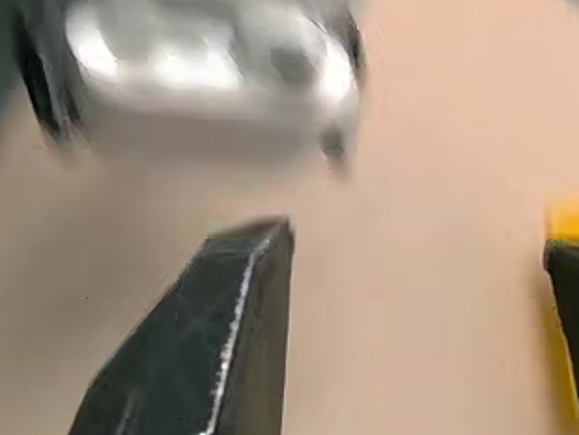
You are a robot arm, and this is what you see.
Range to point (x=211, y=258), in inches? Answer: 3.1 in
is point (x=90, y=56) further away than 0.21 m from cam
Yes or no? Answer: No
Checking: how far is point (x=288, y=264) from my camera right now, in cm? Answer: 10.8 cm
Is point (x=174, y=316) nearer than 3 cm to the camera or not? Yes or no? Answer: No
